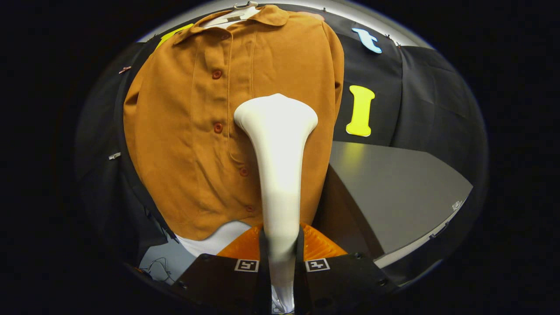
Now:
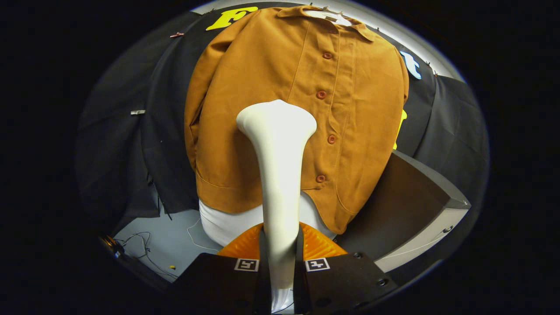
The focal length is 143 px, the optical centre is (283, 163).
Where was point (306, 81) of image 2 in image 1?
[201, 117]
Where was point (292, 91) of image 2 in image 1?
[192, 132]
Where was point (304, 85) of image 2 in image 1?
[200, 124]
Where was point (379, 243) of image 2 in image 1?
hidden
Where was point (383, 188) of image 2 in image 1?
[324, 208]
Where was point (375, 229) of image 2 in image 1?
hidden
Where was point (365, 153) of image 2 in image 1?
hidden
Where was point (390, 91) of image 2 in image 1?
[311, 86]
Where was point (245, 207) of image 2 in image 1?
[204, 235]
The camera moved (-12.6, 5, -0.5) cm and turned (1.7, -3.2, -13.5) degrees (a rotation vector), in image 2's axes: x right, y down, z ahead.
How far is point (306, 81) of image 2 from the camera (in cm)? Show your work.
Same point in image 1: (201, 117)
Lens distortion: too large to triangulate
Estimated depth ≈ 18.8 cm
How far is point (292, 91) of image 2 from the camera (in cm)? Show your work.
Same point in image 1: (192, 132)
Lens distortion: too large to triangulate
Estimated depth ≈ 19.6 cm
